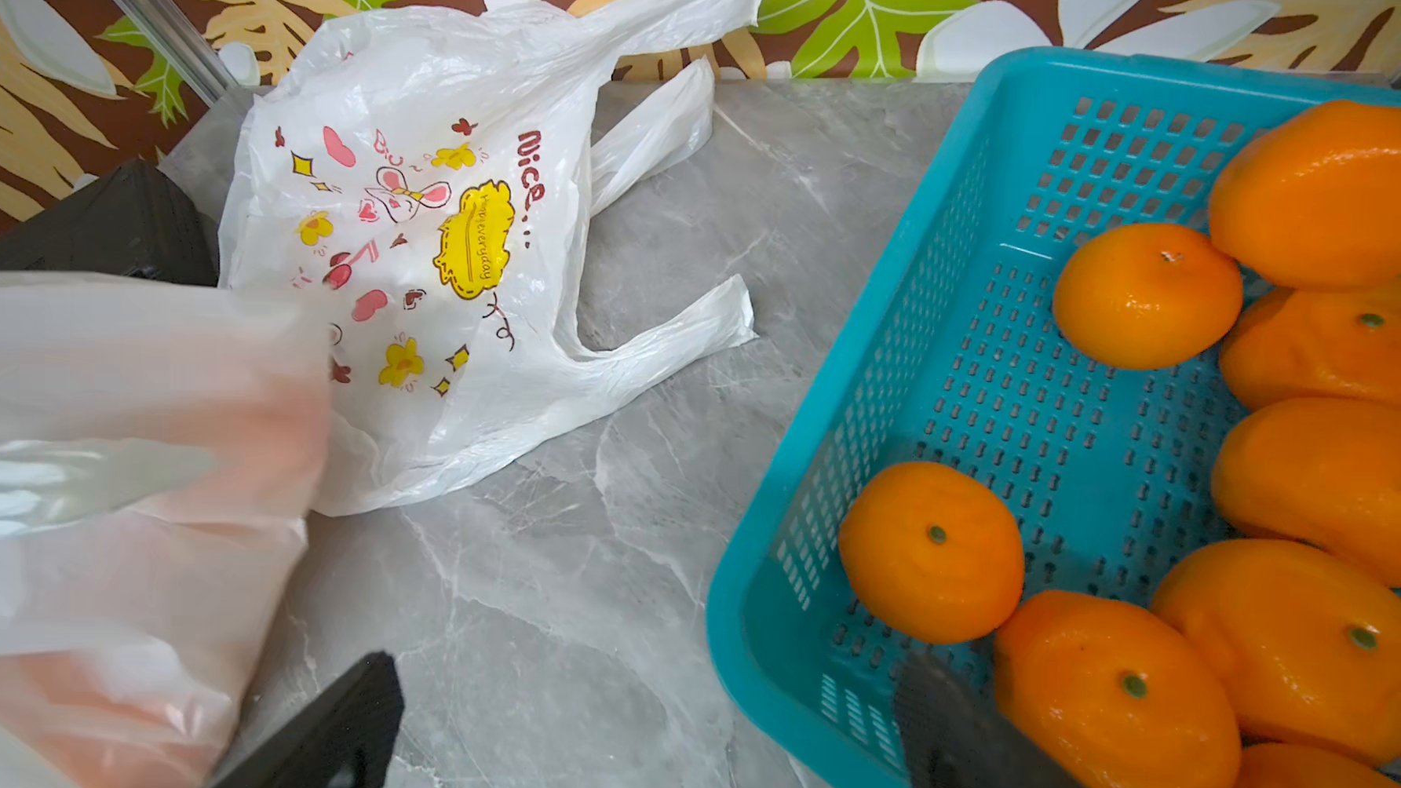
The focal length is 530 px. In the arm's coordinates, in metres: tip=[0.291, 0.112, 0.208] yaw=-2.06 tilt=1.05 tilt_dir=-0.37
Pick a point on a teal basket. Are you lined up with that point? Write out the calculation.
Teal basket: pixel (1089, 142)
Spot straight below the gripper: (726, 723)
Offset right in the image ≈ 0.226 m
Offset up in the image ≈ 0.257 m
Image right, in the arm's axes = (cos(yaw), sin(yaw)) = (cos(-2.06), sin(-2.06)) = (-0.470, -0.883)
Image up, in the arm's axes = (-sin(yaw), cos(yaw)) = (0.883, -0.470)
Move = offset right × image right + offset up × image up = 0.226 × (-0.470, -0.883) + 0.257 × (0.883, -0.470) = (0.121, -0.320) m
Target = tip + move = (0.291, 0.112) + (0.121, -0.320) = (0.412, -0.208) m
Length of the move = √(0.121² + (-0.320)²) = 0.342 m
Lined up (within 0.02 m)? 0.342 ≥ 0.02, so no
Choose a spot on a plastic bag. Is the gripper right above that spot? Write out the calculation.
Plastic bag: pixel (414, 204)
Spot straight below the gripper: (726, 723)
Offset right in the image ≈ -0.227 m
Offset up in the image ≈ 0.341 m
Image right, in the arm's axes = (cos(yaw), sin(yaw)) = (cos(-2.06), sin(-2.06)) = (-0.470, -0.883)
Image up, in the arm's axes = (-sin(yaw), cos(yaw)) = (0.883, -0.470)
Move = offset right × image right + offset up × image up = -0.227 × (-0.470, -0.883) + 0.341 × (0.883, -0.470) = (0.408, 0.040) m
Target = tip + move = (0.291, 0.112) + (0.408, 0.040) = (0.699, 0.152) m
Length of the move = √(0.408² + 0.040²) = 0.410 m
Lined up (within 0.02 m)? 0.410 ≥ 0.02, so no
